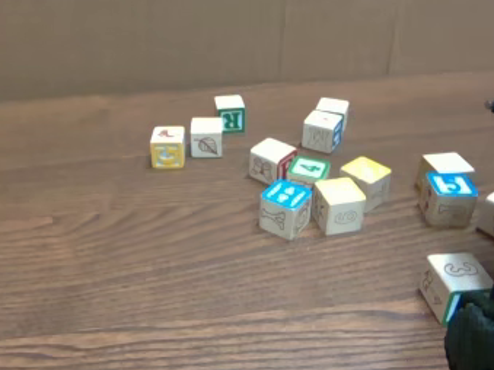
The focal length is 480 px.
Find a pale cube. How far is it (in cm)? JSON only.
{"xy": [365, 171], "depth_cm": 38.6}
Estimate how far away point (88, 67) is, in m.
0.624
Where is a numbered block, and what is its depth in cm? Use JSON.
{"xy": [271, 152], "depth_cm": 42.0}
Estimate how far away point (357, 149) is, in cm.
47.6
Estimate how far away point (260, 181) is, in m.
0.432
